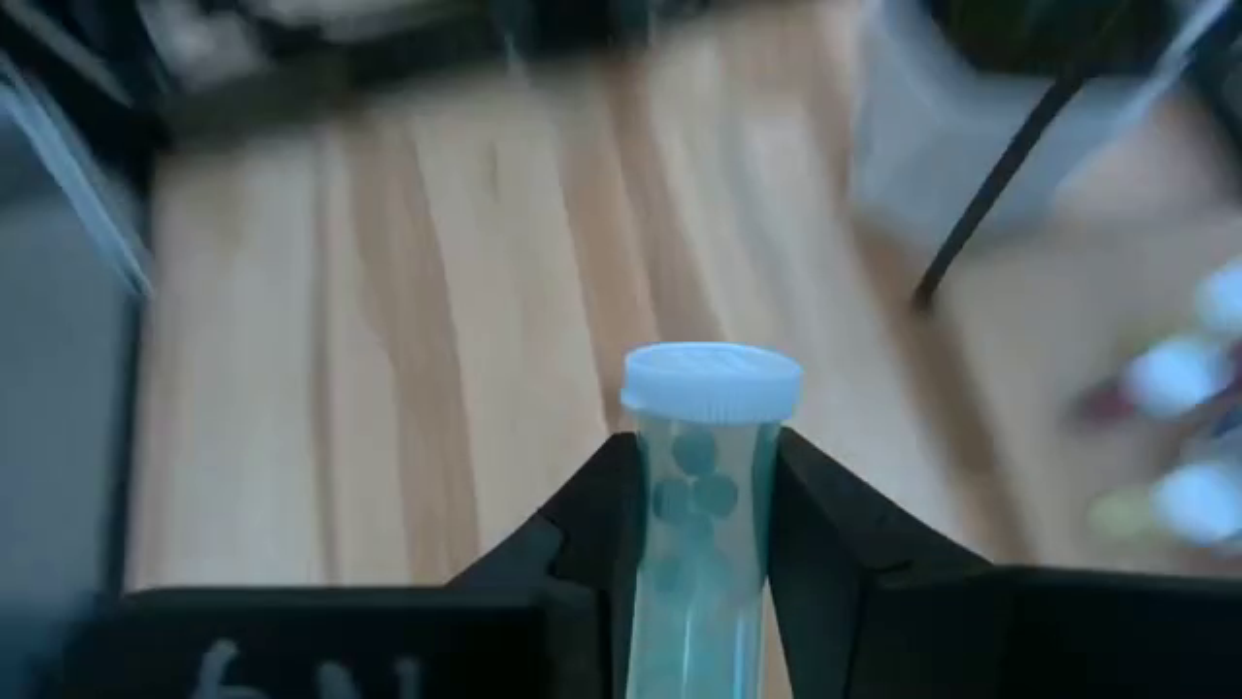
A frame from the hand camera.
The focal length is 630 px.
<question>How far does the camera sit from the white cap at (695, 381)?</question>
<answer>9.5 cm</answer>
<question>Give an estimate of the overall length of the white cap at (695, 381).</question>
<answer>2.8 cm</answer>
